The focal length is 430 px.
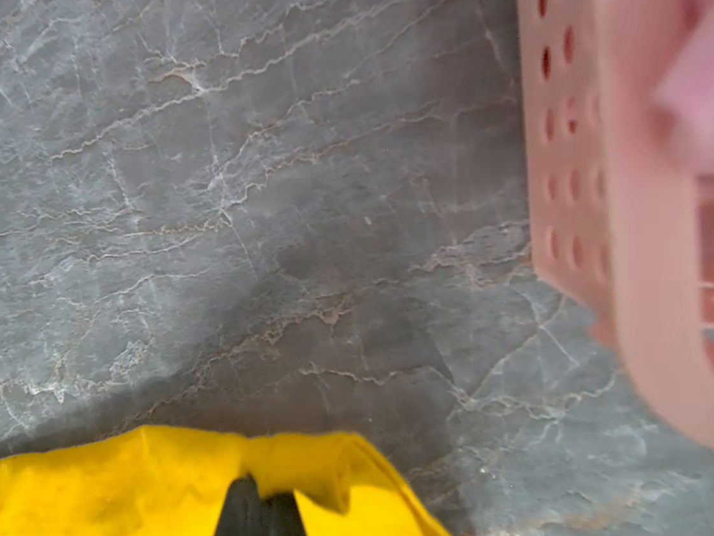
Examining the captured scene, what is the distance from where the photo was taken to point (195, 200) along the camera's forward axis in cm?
15.5

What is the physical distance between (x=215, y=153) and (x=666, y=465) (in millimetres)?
179

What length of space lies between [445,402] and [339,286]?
0.053 meters

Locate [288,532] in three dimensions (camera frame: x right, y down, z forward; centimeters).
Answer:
(-1.3, 4.3, 7.6)

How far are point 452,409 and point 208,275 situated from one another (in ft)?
0.326

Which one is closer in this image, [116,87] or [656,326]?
[656,326]

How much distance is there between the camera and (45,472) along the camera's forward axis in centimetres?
16.3

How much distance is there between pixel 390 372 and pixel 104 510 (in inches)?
4.81

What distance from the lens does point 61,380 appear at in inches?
6.57

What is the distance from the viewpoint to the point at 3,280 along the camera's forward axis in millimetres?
160

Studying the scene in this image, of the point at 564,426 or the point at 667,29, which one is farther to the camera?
the point at 564,426

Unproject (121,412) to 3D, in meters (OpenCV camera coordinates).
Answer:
(-0.101, 0.058, 0.168)

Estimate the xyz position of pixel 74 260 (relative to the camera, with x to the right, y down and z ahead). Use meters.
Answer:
(-0.118, -0.002, 0.159)

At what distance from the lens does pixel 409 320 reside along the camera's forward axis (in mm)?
160

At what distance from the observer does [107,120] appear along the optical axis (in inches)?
5.91

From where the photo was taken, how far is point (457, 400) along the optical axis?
16.5 cm

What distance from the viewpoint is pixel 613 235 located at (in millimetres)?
73

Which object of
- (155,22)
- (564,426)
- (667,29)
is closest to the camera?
(667,29)

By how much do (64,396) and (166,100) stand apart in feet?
0.418

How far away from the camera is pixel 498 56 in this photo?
0.147 m

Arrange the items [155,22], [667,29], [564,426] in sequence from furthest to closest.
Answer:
[564,426] > [155,22] > [667,29]

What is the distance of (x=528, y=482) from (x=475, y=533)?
0.026 m

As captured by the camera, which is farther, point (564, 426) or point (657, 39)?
point (564, 426)
